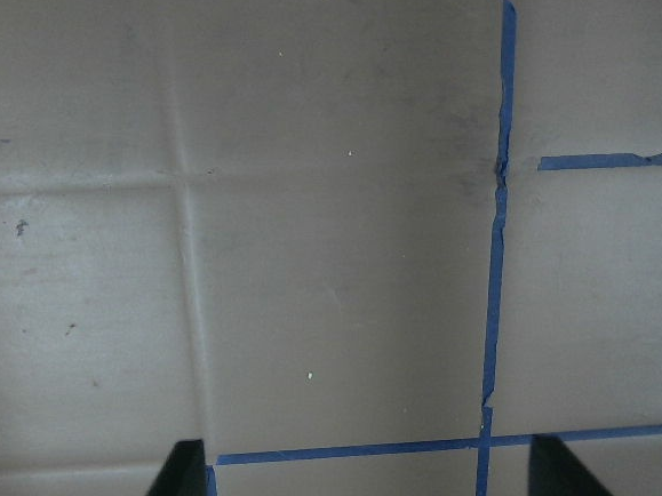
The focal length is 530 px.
Find the depth of the spot at 390,100. Answer in cm. Answer: 38.1
Quick one: the spot at 398,63 or the spot at 324,470, which is farther out from the camera? Answer: spot at 324,470
What's the camera depth reading for the spot at 295,250? Answer in cm. Answer: 40.6
Looking at this photo, what's the depth of the spot at 234,79? Answer in cm. Answer: 37.0
What's the z-distance of the spot at 582,257 from the camera? Answer in cm. Answer: 42.3
Is the spot at 190,344 less than 61 cm from the camera? Answer: Yep
